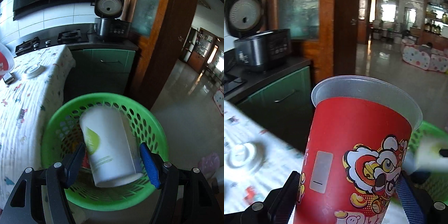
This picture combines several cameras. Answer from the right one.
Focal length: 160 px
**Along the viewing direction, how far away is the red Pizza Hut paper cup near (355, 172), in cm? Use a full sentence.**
The red Pizza Hut paper cup near (355, 172) has a depth from the camera of 8.1 centimeters.

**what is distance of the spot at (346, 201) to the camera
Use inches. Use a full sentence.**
The camera sees the spot at (346, 201) at a depth of 3.0 inches.

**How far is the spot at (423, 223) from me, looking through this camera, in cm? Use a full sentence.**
The spot at (423, 223) is at a depth of 5.7 centimeters.

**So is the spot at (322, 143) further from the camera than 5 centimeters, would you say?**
Yep.

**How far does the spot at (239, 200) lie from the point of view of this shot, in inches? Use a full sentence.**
Looking through the camera, the spot at (239, 200) is about 8.2 inches away.

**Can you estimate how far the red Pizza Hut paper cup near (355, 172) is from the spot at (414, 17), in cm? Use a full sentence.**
The distance of the spot at (414, 17) from the red Pizza Hut paper cup near (355, 172) is about 509.0 centimeters.

